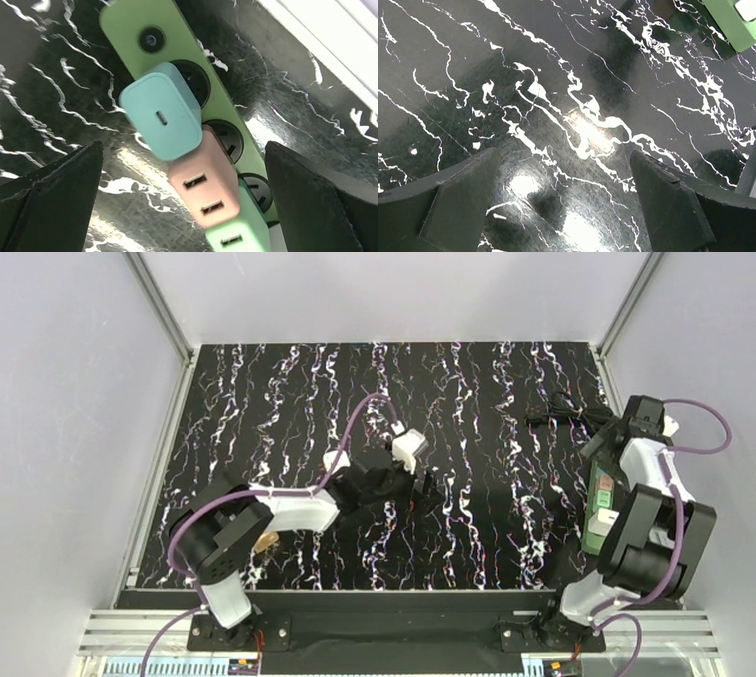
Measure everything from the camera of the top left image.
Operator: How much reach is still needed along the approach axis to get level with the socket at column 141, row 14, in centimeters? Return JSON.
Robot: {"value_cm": 7.1}
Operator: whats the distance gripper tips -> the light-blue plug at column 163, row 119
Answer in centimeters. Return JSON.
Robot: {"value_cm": 2.2}
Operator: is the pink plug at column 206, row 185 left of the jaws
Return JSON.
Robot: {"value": false}
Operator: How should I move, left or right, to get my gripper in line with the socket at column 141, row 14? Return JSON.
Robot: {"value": "left"}
